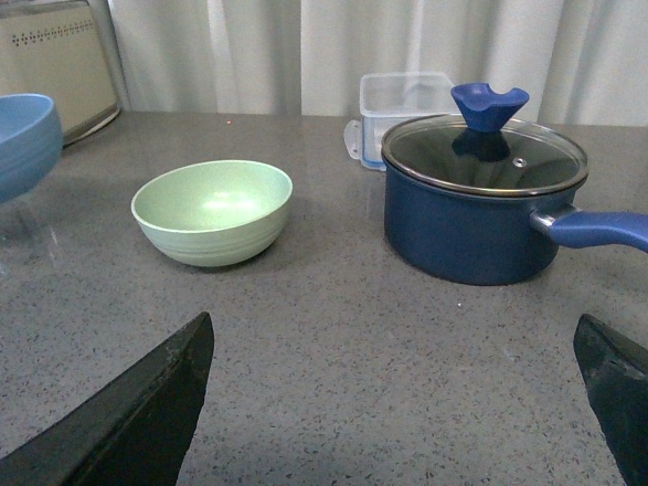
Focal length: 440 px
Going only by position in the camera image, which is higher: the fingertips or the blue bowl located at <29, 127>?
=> In the camera image, the blue bowl located at <29, 127> appears higher than the fingertips.
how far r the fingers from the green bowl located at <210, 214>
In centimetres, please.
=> Roughly 36.4 centimetres.
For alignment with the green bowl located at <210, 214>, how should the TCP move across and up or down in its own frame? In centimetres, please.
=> To line the gripper up with the green bowl located at <210, 214> in its own frame, it should move 14.6 centimetres left and 13.7 centimetres down.
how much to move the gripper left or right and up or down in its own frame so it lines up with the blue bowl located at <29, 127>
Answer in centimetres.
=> Aligning the claw with the blue bowl located at <29, 127> in the gripper's own frame takes 26.2 centimetres left and 3.5 centimetres down.
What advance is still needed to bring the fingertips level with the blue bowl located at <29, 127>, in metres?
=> 0.260 metres forward.
